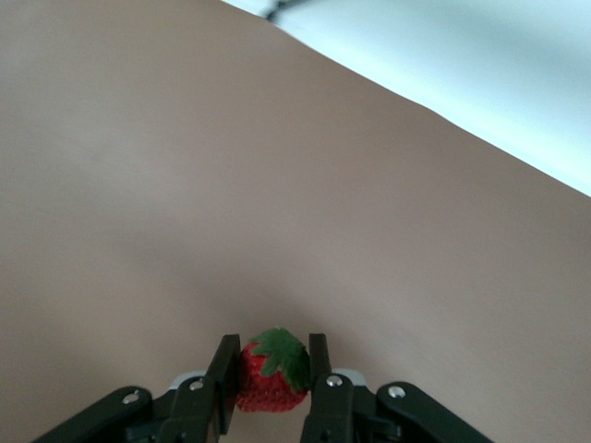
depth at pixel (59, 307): 11.6 in
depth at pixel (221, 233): 11.8 in
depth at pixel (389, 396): 4.2 in
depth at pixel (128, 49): 14.6 in
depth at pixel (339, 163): 12.0 in
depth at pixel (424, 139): 11.9 in
